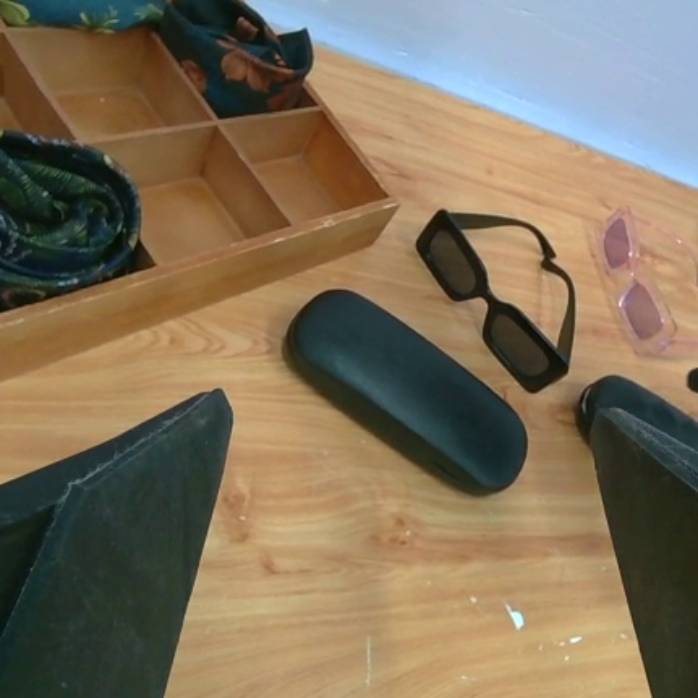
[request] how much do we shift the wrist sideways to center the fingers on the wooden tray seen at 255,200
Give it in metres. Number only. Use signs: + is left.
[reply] +0.098
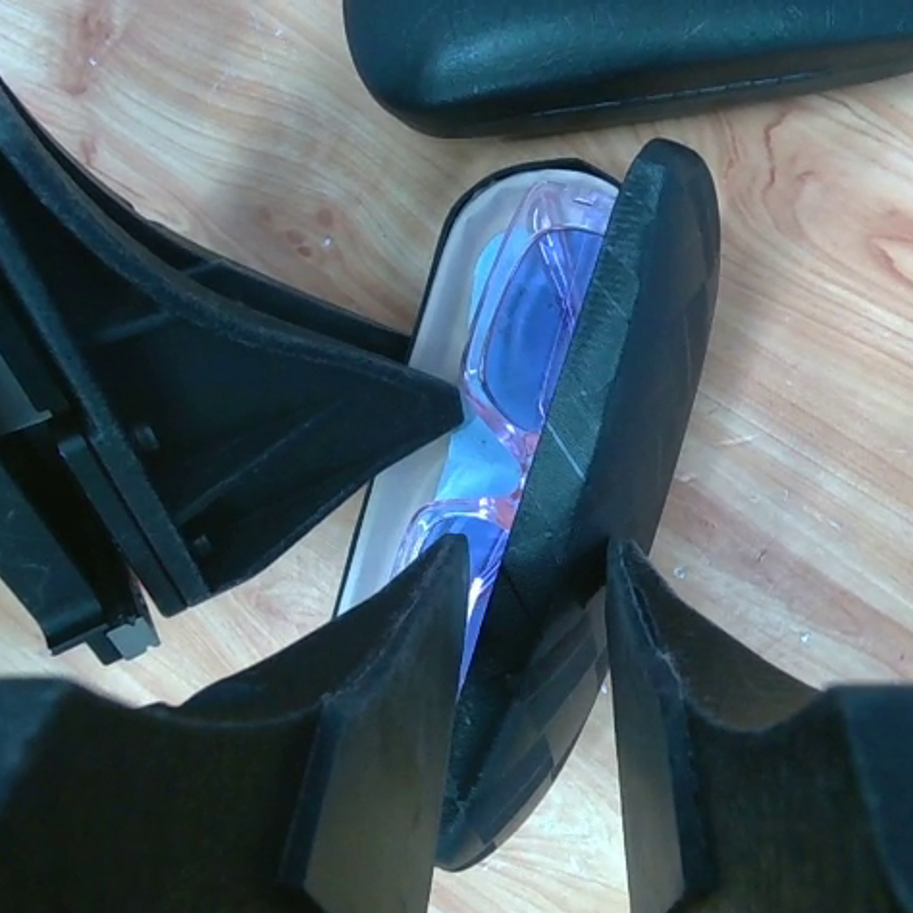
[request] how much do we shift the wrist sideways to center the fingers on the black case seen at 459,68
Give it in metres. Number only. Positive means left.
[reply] +0.020
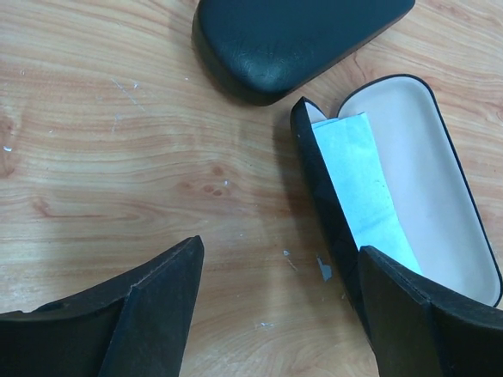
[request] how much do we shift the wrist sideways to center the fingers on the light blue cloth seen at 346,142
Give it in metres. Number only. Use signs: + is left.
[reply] -0.037
